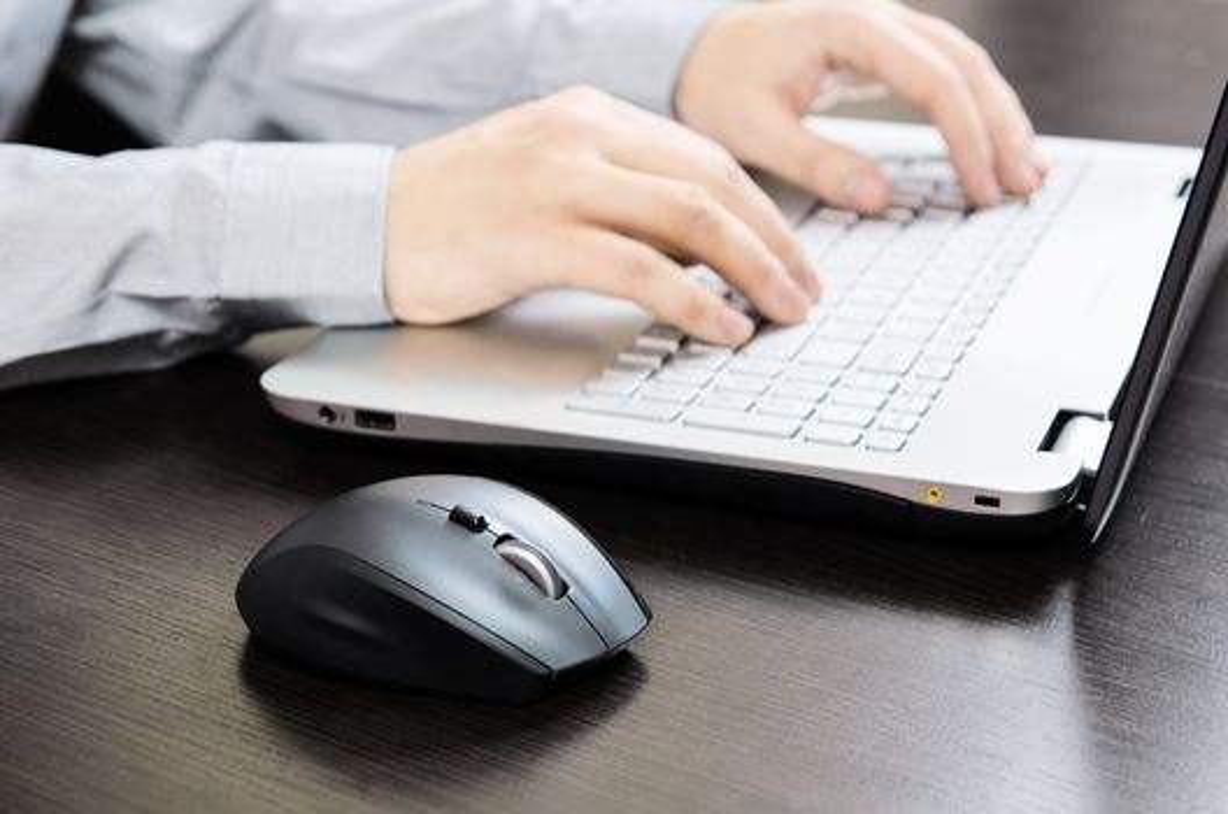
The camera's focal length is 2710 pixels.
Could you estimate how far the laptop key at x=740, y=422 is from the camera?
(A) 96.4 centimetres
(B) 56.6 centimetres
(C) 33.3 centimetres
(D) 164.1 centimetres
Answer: (A)
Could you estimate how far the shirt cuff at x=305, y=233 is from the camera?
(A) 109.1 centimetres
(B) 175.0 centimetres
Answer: (A)
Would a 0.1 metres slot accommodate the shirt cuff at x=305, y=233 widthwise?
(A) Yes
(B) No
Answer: (A)
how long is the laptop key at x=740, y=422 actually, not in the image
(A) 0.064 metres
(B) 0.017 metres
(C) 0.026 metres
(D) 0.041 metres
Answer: (D)
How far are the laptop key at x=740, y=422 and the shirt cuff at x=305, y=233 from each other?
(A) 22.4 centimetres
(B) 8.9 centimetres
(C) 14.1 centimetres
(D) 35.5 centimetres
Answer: (A)
